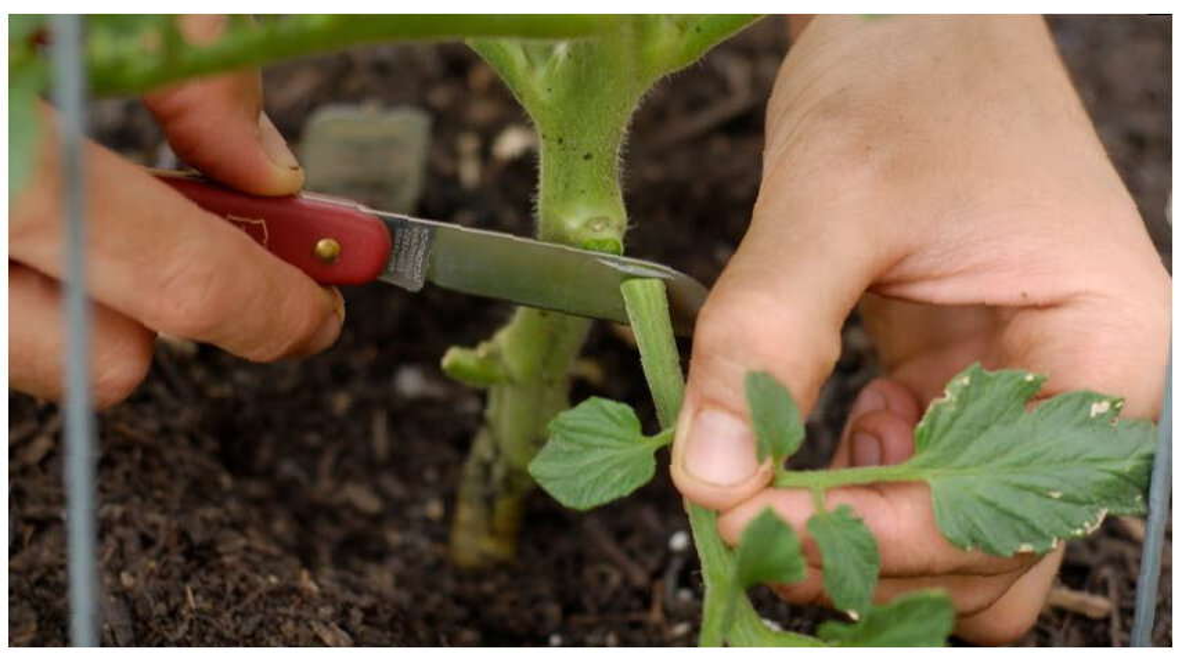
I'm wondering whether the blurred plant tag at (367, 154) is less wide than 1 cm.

no

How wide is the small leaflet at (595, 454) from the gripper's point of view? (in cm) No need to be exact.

2 cm or so.

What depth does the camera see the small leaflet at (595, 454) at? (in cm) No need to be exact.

It's roughly 42 cm from the lens.

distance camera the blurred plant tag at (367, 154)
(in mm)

Roughly 690 mm from the viewpoint.

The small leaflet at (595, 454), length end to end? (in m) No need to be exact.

around 0.03 m

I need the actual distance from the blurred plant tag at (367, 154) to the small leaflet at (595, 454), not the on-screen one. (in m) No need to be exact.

Approximately 0.29 m.

